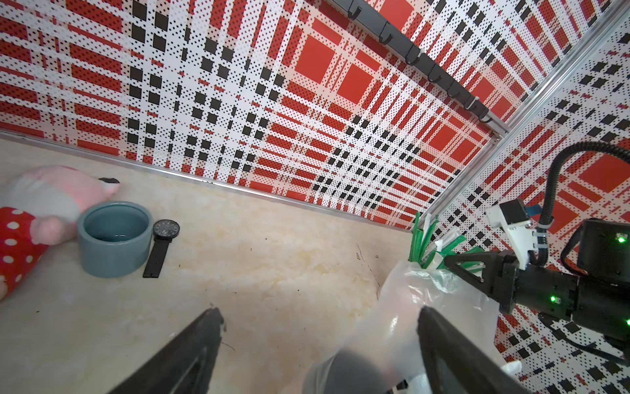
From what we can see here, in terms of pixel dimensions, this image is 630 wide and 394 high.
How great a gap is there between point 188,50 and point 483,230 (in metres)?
0.94

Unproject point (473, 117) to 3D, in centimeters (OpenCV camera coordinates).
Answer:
(47.9, -22.5, 68.1)

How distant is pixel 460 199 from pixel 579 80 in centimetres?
42.9

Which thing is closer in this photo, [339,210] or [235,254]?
[235,254]

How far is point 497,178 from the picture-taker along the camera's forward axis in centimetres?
74.1

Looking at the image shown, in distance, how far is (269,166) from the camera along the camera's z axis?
63.2cm

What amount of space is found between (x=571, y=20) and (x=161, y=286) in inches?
42.03

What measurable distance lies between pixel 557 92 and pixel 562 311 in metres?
0.69

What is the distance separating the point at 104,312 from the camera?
280mm

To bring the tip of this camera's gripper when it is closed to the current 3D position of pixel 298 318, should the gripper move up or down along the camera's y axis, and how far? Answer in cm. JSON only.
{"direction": "down", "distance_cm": 15.9}

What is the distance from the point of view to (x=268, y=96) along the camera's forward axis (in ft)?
1.68

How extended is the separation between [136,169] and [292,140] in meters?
0.36

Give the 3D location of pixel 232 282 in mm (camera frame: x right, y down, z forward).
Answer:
(-153, 145, 391)

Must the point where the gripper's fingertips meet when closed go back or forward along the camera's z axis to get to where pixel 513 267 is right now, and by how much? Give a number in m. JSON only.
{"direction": "forward", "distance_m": 0.206}

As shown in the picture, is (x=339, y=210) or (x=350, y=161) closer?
(x=350, y=161)

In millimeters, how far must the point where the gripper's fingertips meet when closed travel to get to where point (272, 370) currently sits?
303

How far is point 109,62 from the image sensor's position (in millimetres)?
400

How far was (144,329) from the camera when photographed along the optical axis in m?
0.29

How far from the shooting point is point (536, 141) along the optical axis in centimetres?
67.0

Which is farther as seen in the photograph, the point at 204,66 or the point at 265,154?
the point at 265,154

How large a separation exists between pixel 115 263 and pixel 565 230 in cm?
96.6

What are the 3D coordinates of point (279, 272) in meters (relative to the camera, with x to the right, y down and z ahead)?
(-0.080, 0.148, 0.452)

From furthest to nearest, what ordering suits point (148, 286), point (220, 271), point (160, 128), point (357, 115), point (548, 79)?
point (548, 79), point (357, 115), point (160, 128), point (220, 271), point (148, 286)

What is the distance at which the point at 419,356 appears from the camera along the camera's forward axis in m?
0.15

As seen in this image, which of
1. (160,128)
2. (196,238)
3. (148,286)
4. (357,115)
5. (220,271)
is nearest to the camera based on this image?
(148,286)

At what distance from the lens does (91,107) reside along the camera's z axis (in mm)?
434

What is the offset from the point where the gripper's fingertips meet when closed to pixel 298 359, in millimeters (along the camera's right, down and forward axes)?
(-31, 193, 254)
